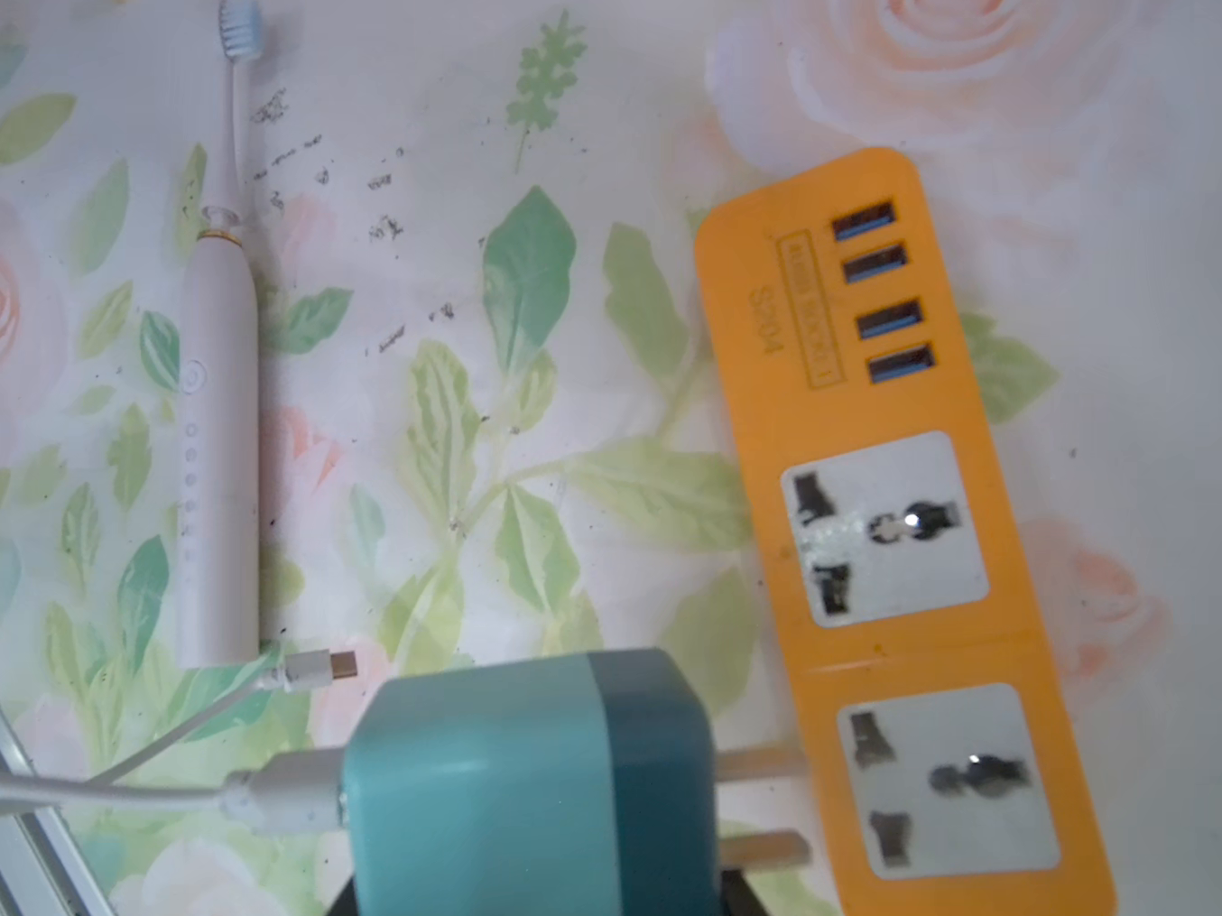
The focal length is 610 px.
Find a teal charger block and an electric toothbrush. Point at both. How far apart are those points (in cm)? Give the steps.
Teal charger block: at (526, 778), depth ≈ 7.0 cm
Electric toothbrush: at (219, 308), depth ≈ 20.5 cm
Gap in the image plane ≈ 14.4 cm
Depth gap = 20.5 - 7.0 = 13.5 cm
Straight-line distance = √(gap in the image plane² + depth gap²) = √(14.4² + 13.5²) = 19.7 cm
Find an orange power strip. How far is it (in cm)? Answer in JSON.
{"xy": [935, 729], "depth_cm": 12.4}
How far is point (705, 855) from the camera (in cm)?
7.2
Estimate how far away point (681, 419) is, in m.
0.173
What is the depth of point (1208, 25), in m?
0.143
